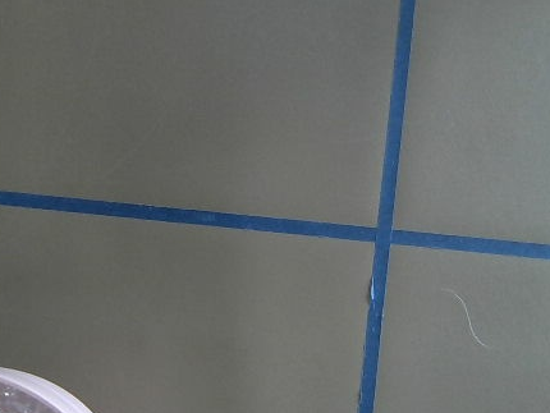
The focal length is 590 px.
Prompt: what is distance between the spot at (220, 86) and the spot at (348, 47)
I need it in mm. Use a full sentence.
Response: The distance of the spot at (220, 86) from the spot at (348, 47) is about 92 mm.

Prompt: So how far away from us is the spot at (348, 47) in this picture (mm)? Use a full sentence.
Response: Relative to the camera, the spot at (348, 47) sits at a depth of 413 mm.

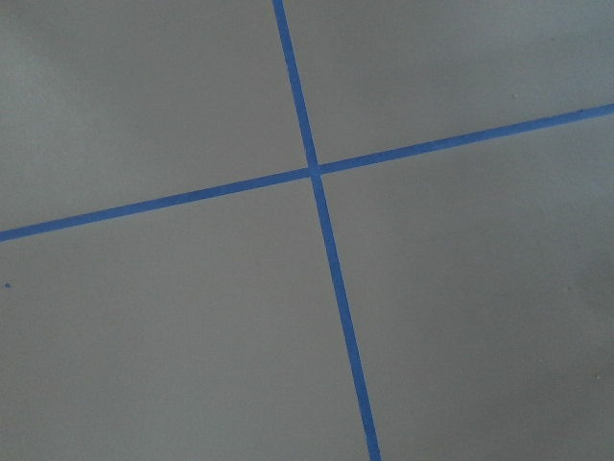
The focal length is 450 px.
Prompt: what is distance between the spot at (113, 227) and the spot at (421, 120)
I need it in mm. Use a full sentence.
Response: The distance of the spot at (113, 227) from the spot at (421, 120) is about 301 mm.

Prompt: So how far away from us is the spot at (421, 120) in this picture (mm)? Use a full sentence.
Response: Relative to the camera, the spot at (421, 120) sits at a depth of 412 mm.

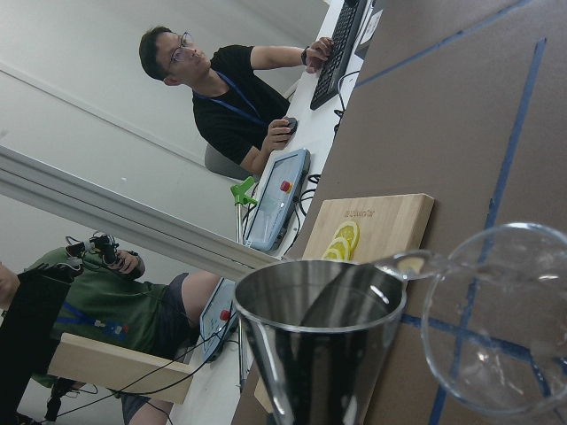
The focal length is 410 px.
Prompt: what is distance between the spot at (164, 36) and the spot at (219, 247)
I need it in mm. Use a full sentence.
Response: The distance of the spot at (164, 36) from the spot at (219, 247) is about 1157 mm.

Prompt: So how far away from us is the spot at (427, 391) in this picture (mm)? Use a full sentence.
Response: Relative to the camera, the spot at (427, 391) sits at a depth of 383 mm.

